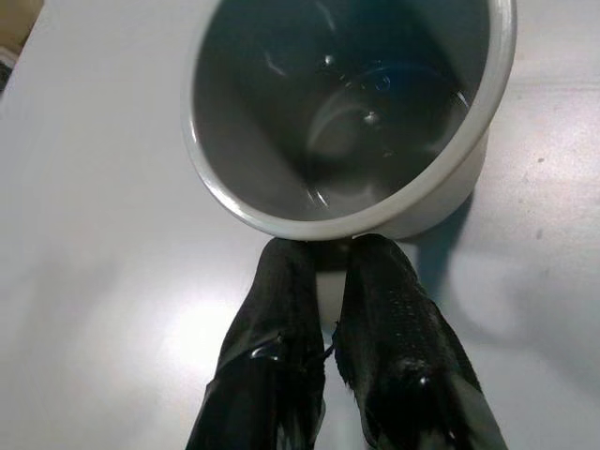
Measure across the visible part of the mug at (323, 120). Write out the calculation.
Actual size: about 7.4 cm
Opposite edges: (183, 120), (490, 120)
Size in pixels = 490 - 183 = 307 px
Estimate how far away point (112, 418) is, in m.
0.199
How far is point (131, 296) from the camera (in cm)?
21.5
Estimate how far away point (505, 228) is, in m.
0.137
